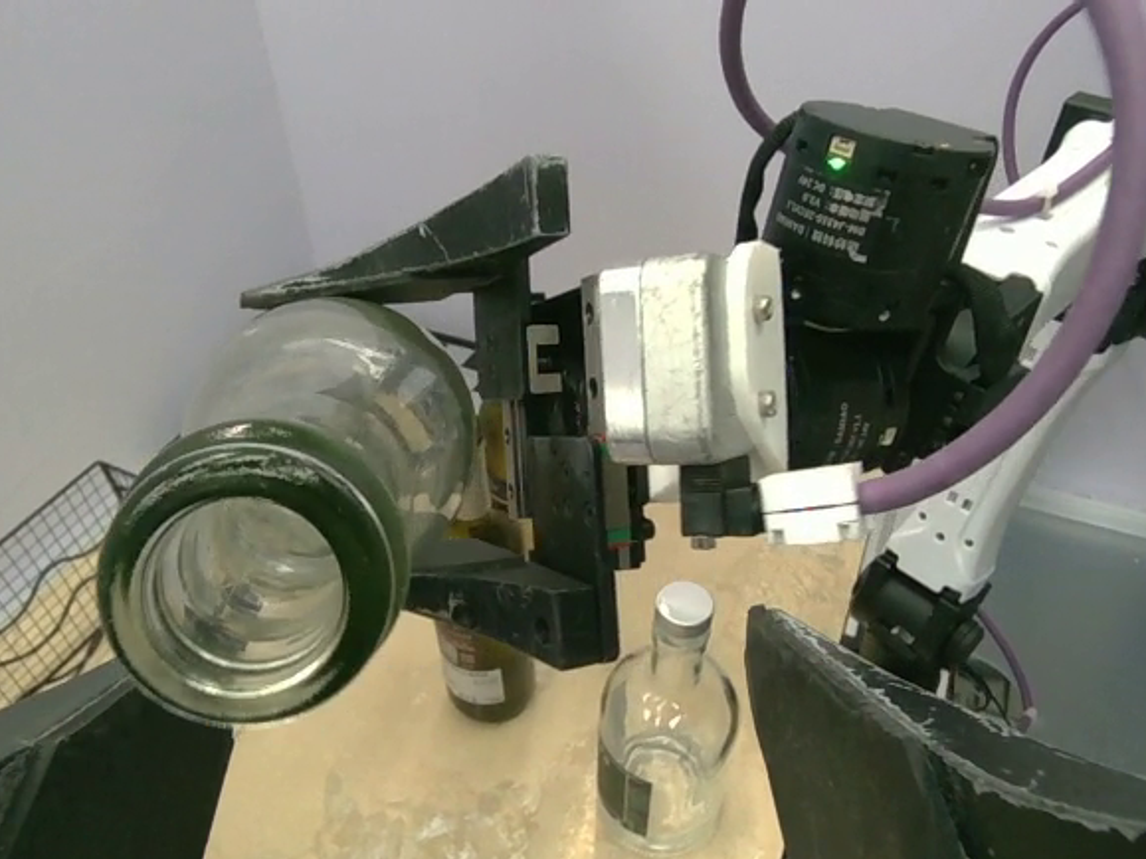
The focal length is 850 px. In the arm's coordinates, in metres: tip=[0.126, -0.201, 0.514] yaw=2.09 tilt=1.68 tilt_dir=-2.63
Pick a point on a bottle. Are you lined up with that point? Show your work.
Bottle: at (669, 693)
Where the gripper would land if lowered vertically: below the image
Gap right in the image ≈ 0.078 m
Gap up in the image ≈ 0.208 m
Image right, in the arm's axes = (cos(yaw), sin(yaw)) = (cos(2.09), sin(2.09)) = (-0.496, 0.868)
Image up, in the arm's axes = (-sin(yaw), cos(yaw)) = (-0.868, -0.496)
Move = gap right * image right + gap up * image up = 0.078 * (-0.496, 0.868) + 0.208 * (-0.868, -0.496) = (-0.219, -0.035) m
New position = tip + move = (0.126, -0.201) + (-0.219, -0.035) = (-0.093, -0.236) m
Length of the move = sqrt((-0.219)^2 + (-0.035)^2) = 0.222 m
Lined up (within 0.02 m)? 0.222 >= 0.02, so no
